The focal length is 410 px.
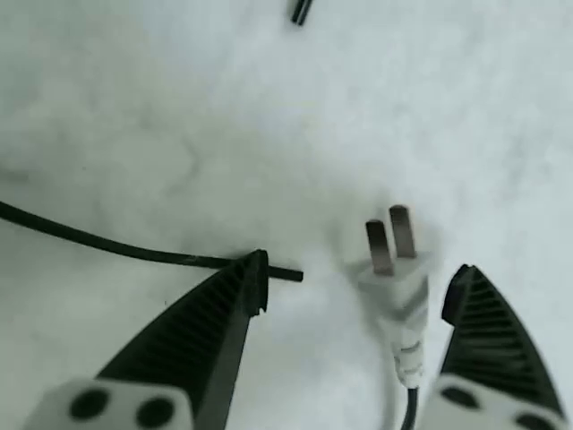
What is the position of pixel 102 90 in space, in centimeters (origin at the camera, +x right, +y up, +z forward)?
(-4.7, 3.1, 10.7)

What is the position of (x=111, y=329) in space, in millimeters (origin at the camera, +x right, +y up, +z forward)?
(-54, -38, 130)

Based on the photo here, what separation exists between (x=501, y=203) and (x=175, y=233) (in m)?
0.097

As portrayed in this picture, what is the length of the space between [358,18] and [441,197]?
0.180ft

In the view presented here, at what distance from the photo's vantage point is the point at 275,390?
137 millimetres

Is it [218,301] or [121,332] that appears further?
[121,332]

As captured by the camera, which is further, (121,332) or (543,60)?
(121,332)

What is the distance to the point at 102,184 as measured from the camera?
11.5 cm

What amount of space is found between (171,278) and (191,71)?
0.198 ft

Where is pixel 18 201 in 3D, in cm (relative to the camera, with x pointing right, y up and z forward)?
(-7.4, 0.2, 11.5)

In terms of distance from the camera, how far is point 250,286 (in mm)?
114

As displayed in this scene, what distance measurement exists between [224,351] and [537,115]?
104mm

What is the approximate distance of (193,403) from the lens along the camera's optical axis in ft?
0.246

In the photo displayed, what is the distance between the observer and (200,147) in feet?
0.368

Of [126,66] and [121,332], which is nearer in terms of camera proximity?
[126,66]

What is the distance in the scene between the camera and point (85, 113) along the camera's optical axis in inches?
4.29

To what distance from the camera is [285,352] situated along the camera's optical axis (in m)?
0.133

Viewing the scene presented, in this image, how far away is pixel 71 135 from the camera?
0.111 m

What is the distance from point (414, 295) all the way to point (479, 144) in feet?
0.153

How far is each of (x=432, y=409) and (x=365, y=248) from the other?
0.055 m

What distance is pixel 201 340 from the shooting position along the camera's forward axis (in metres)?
0.090
